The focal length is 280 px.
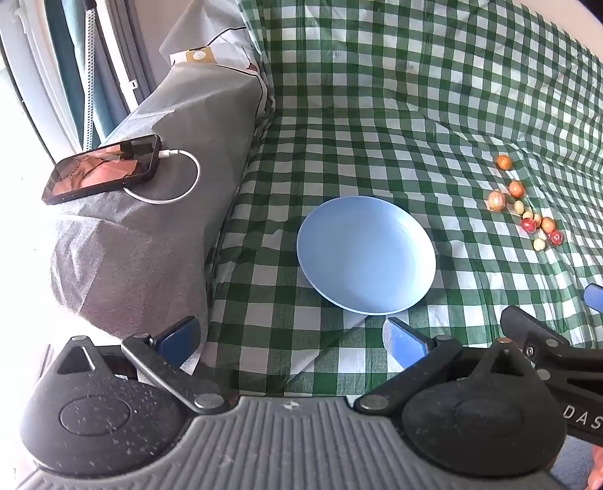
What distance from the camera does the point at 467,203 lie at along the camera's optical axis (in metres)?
0.453

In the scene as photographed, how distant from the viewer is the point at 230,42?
0.508 meters

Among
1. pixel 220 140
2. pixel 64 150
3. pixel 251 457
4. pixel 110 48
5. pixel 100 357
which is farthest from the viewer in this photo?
pixel 64 150

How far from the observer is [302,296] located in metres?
0.355

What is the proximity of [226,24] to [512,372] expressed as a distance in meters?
0.763

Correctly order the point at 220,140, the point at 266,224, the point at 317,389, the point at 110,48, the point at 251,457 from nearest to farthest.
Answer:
1. the point at 251,457
2. the point at 317,389
3. the point at 220,140
4. the point at 266,224
5. the point at 110,48

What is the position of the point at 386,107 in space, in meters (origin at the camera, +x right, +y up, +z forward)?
(0.218, 0.338, 0.575)

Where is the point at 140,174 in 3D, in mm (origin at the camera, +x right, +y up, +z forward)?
(-159, 79, 251)

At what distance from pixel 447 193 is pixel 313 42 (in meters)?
0.442

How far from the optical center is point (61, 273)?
0.629 ft

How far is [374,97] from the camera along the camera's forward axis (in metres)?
0.575

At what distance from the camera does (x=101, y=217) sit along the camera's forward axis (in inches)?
9.15

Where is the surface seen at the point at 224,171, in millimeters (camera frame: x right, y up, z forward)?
(-98, 112, 378)

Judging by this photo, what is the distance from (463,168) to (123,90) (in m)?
0.891

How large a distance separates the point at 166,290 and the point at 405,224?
0.342 m

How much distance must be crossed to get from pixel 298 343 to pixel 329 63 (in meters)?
0.588

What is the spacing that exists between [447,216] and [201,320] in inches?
16.65

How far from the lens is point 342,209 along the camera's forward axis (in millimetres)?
422

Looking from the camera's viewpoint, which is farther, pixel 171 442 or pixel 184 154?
pixel 184 154

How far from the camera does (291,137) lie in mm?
558

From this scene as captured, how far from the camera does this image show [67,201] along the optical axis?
23.5 centimetres

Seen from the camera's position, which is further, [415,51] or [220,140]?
[415,51]

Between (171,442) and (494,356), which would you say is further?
(494,356)
